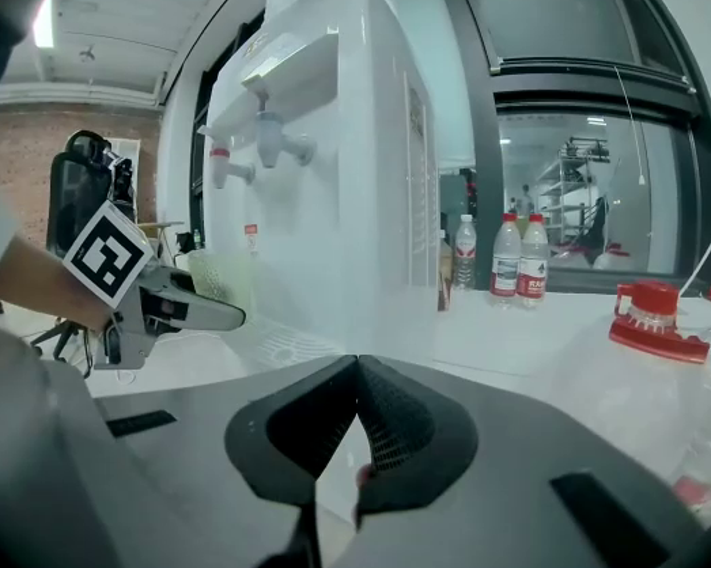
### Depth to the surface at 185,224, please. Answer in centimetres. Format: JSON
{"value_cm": 175.6}

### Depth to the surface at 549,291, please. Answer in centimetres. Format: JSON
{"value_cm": 50.2}

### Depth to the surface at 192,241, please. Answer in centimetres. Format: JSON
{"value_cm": 176.1}

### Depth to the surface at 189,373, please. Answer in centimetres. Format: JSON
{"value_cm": 36.1}

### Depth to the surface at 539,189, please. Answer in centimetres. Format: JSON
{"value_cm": 50.4}

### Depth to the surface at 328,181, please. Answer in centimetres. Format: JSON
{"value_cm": 17.4}

